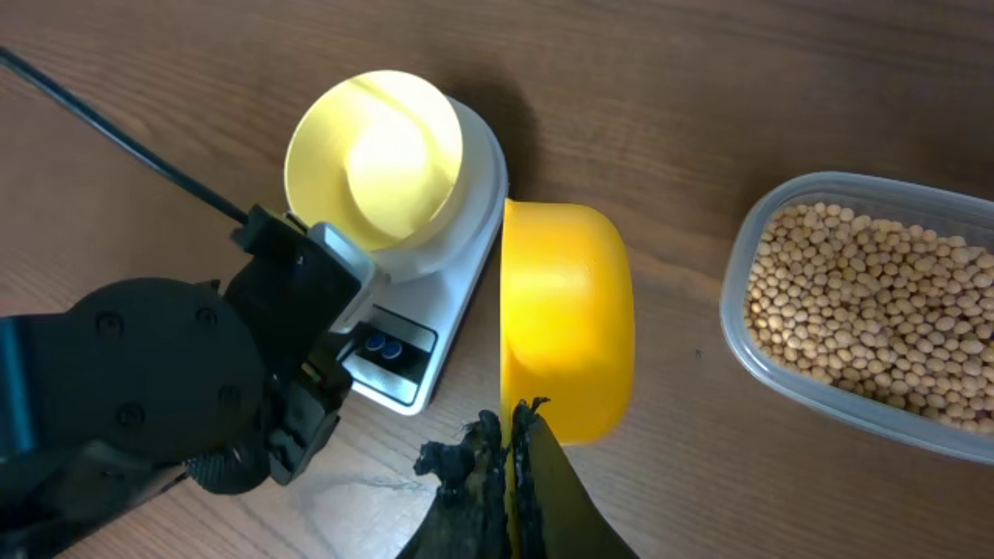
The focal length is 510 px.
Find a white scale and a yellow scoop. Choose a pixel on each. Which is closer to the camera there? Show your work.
White scale: pixel (420, 308), depth: about 34.9 cm
Yellow scoop: pixel (567, 308), depth: about 10.8 cm
Comparison: 10.8 < 34.9
Closer to the camera: yellow scoop
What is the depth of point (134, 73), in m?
0.493
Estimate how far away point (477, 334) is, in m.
0.358
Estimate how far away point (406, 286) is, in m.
0.354
